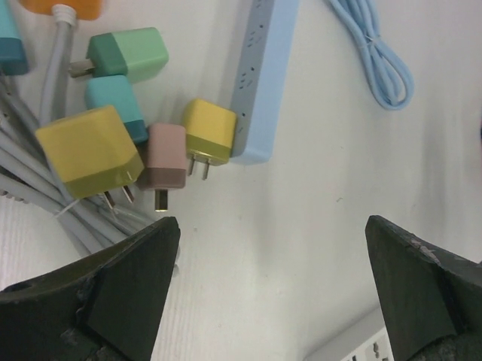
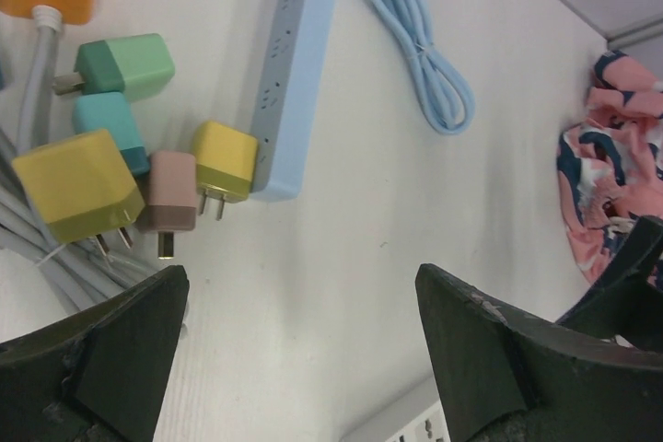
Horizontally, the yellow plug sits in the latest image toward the left.
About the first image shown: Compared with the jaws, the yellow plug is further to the left in the image.
